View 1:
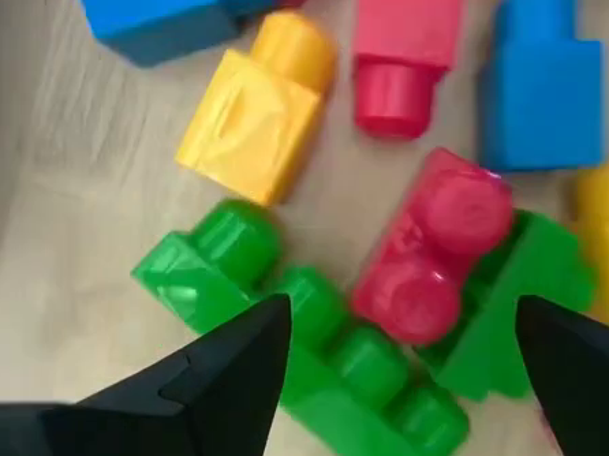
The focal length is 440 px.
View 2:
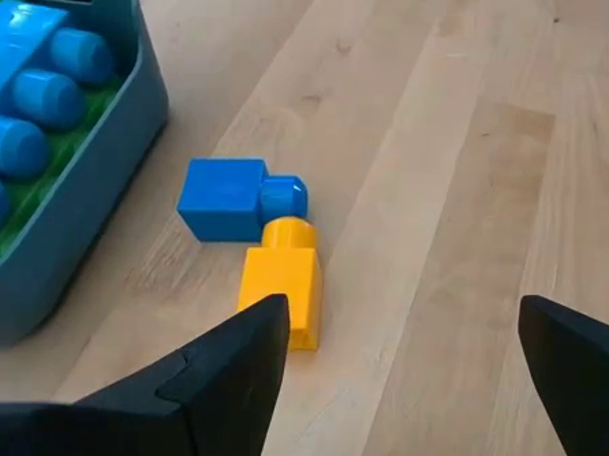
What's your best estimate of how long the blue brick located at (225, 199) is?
Approx. 0.06 meters
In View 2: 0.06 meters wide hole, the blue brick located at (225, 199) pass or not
Yes
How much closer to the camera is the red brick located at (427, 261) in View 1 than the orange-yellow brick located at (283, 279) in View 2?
0.06 meters
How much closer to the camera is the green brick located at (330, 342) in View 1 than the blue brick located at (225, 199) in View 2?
0.06 meters
